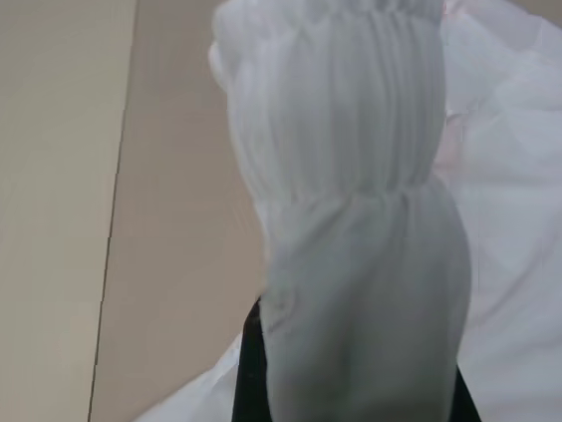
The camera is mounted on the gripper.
From the viewpoint, the spot at (80, 275) is farther than the spot at (288, 278) by approximately 22 centimetres.
The image puts the spot at (276, 3) at a depth of 8 centimetres.
Along the camera's viewing axis, the spot at (188, 312) is 26 centimetres out.
The spot at (80, 275) lies at a distance from the spot at (525, 304) of about 30 centimetres.
The image puts the spot at (284, 353) at a depth of 7 centimetres.
